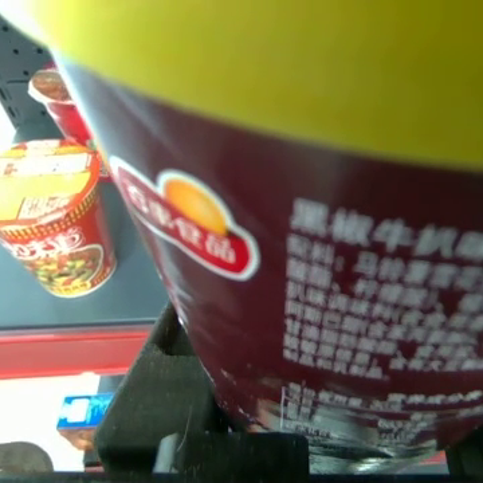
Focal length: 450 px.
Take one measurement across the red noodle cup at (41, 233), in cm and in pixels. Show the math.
Real span ≈ 11.3 cm
Opposite edges: (27, 142), (50, 292)
Apparent span = √((50 - 27)² + (292 - 142)²) = 152 px
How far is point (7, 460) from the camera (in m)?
0.335
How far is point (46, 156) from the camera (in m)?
0.321
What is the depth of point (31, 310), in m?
0.351
